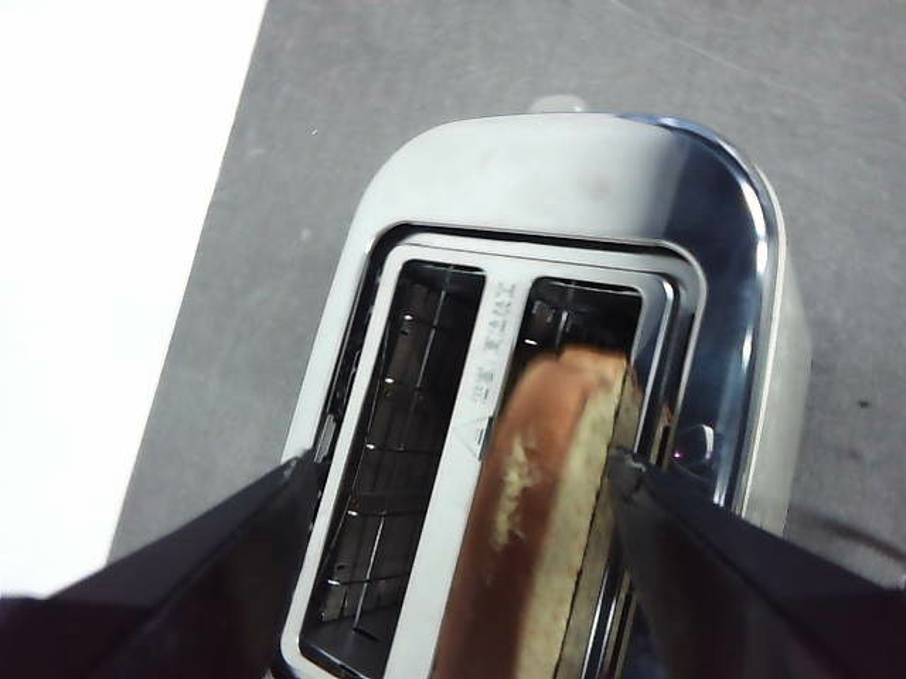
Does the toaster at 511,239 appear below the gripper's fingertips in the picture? No.
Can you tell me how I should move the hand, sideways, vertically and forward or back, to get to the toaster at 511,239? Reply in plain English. To get to the toaster at 511,239: 1.6 centimetres to the right, 2.8 centimetres up and 10.0 centimetres forward.
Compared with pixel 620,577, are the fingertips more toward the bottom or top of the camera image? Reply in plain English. The fingertips are nearer the top of the camera image than pixel 620,577.
